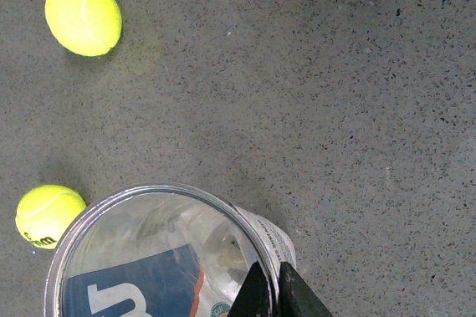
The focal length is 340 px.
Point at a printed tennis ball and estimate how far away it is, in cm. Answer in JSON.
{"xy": [48, 209], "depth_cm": 33.2}
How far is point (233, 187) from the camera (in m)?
0.31
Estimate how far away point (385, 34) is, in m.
0.25
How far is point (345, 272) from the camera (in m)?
0.27
